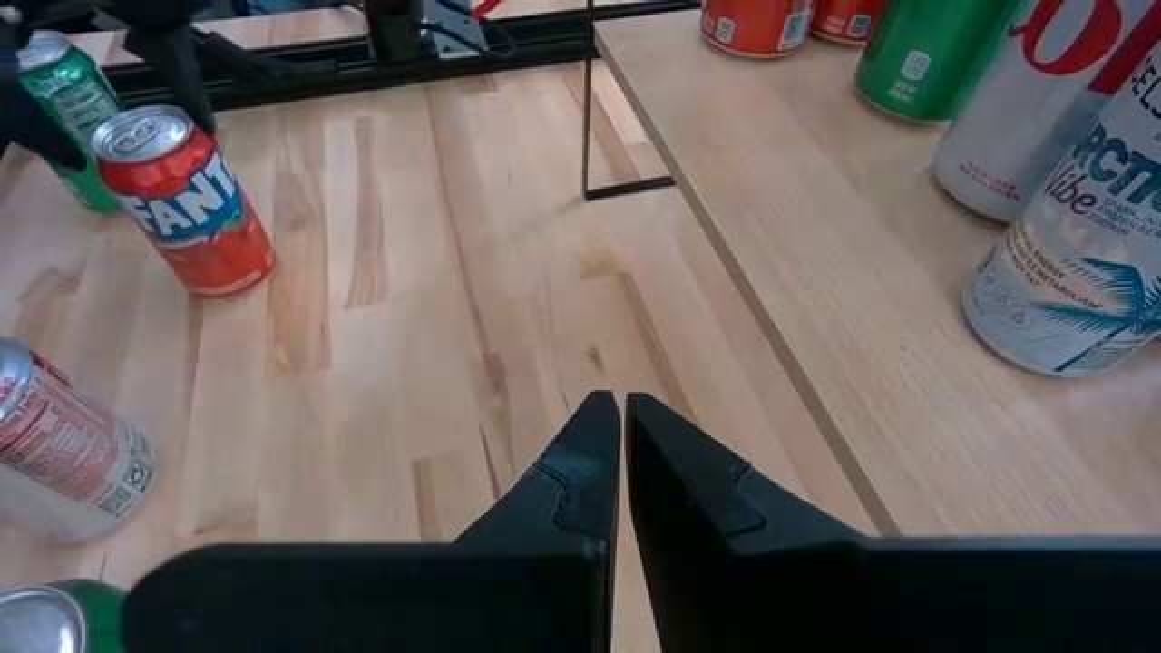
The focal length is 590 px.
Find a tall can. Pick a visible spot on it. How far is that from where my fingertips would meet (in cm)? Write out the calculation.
Where the fingertips would meet: pixel (633, 421), depth ≈ 10.9 cm
Tall can: pixel (164, 165), depth ≈ 33.5 cm
Ahead = object depth - fingertip depth = 33.5 - 10.9 = 22.6 cm
Right of the fingertips ≈ -24.8 cm
Down from the fingertips ≈ -10.8 cm
Total distance = sqrt(ahead^2 + right^2 + down^2) = sqrt(22.6^2 + (-24.8)^2 + (-10.8)^2) = 35.2 cm
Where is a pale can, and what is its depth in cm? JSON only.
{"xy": [1062, 296], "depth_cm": 19.2}
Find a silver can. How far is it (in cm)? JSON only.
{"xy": [78, 459], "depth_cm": 28.5}
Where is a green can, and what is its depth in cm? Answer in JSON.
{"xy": [929, 53], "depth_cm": 28.2}
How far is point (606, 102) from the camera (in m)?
0.578
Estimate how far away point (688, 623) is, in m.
0.071
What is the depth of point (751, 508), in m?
0.065
